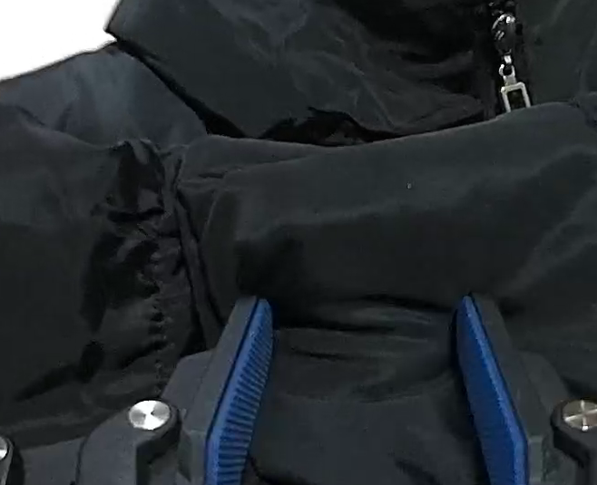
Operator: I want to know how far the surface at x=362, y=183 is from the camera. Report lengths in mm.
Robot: 119
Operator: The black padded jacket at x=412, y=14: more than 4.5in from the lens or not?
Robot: Yep
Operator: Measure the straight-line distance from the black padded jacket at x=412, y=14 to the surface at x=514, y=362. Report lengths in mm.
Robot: 114
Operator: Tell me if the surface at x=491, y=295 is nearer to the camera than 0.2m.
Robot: Yep
